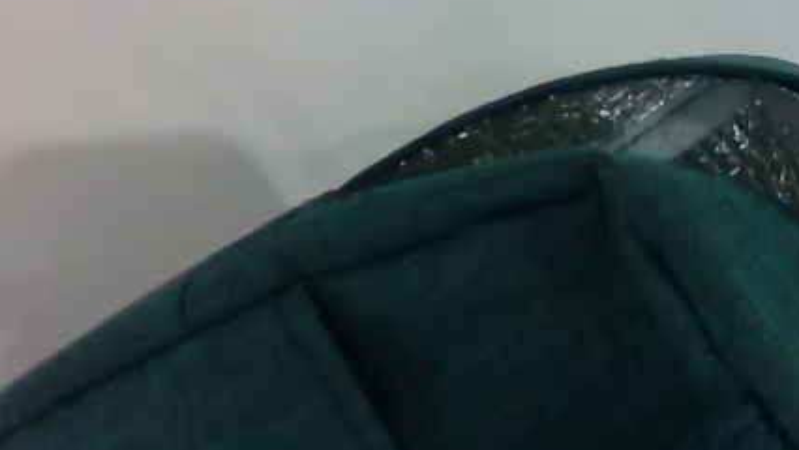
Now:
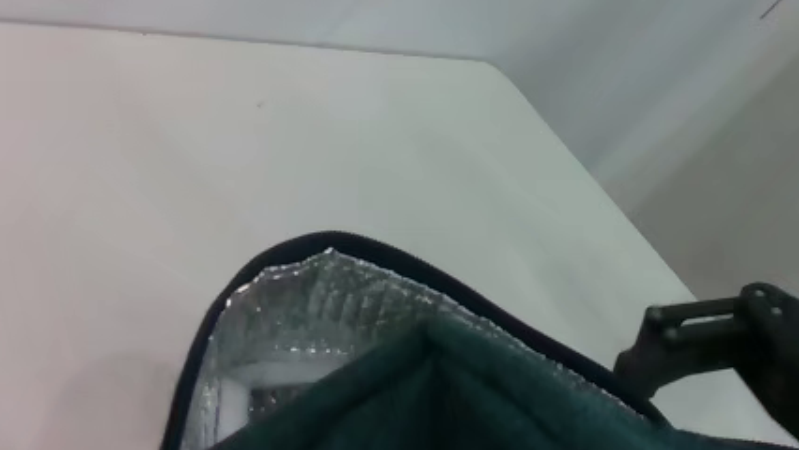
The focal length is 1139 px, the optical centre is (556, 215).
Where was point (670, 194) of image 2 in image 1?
out of view
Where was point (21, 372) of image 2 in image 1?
[425, 101]
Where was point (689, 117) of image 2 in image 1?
out of view
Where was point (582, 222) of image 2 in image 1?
out of view
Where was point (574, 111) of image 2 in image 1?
out of view
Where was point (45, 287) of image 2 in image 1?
[457, 29]
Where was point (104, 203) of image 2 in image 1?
out of view
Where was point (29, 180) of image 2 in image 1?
out of view
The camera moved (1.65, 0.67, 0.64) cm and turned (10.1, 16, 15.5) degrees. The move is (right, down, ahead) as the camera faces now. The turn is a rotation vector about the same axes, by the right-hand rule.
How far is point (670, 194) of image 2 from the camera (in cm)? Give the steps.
Match in image 1: out of view, so can't triangulate
Depth ≈ 179.1 cm
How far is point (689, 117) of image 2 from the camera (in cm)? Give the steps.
Match in image 1: out of view, so can't triangulate
Depth ≈ 154.9 cm
